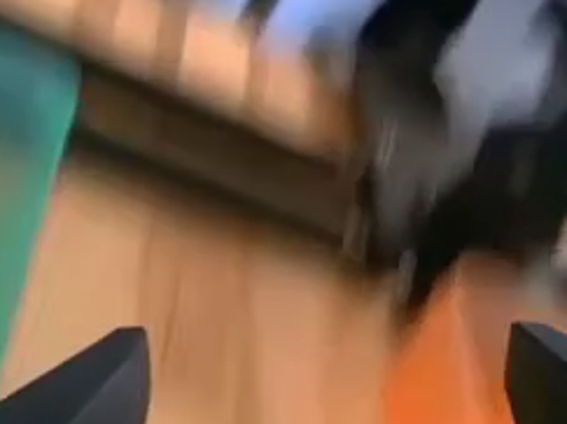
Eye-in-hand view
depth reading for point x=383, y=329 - 38 centimetres
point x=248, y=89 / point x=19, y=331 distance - 23 centimetres
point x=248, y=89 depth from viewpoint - 46 centimetres
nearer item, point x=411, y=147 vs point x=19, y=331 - point x=19, y=331
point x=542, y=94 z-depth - 36 centimetres
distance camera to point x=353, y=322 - 37 centimetres
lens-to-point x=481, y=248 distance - 40 centimetres
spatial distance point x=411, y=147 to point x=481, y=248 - 9 centimetres
